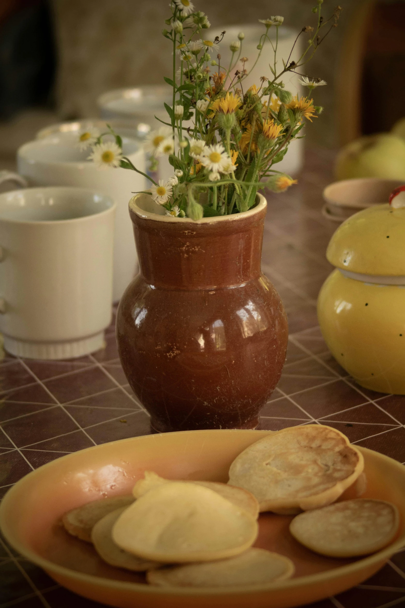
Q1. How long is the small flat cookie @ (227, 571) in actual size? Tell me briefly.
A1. 7.6 centimeters.

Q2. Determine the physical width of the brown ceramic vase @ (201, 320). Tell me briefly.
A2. About 10.8 centimeters, judging by the image.

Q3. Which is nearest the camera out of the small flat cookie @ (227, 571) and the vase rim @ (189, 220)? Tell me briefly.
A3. That's the small flat cookie.

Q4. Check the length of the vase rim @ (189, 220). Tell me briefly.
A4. My estimate is 8.4 centimeters.

